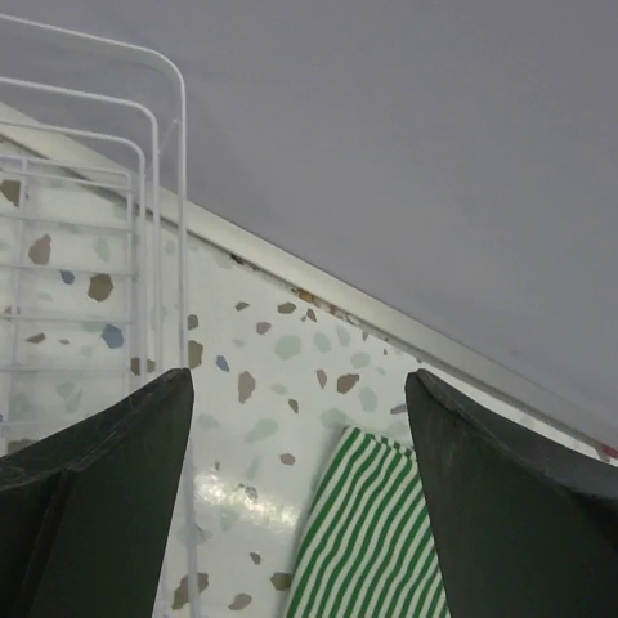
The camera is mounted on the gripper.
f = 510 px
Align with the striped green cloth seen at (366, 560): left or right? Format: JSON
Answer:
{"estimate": "right"}
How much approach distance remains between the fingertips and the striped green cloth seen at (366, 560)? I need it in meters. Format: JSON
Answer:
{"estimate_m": 0.006}
